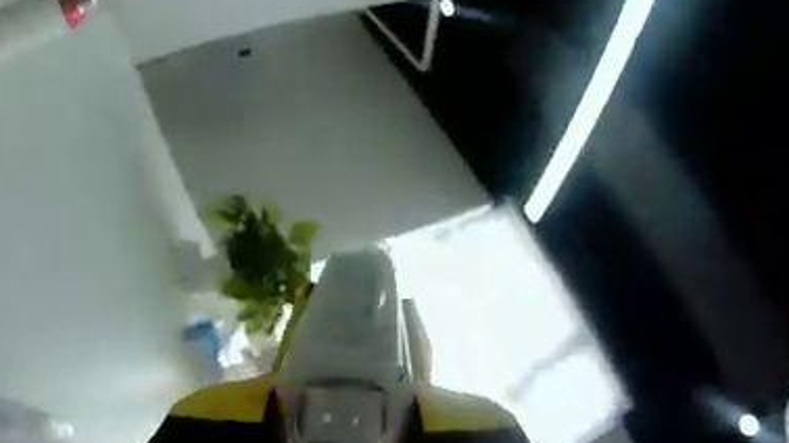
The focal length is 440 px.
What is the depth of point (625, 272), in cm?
224.7
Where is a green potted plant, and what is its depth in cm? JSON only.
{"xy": [266, 258], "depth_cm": 114.5}
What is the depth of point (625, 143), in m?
2.028
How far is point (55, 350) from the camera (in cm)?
32.7
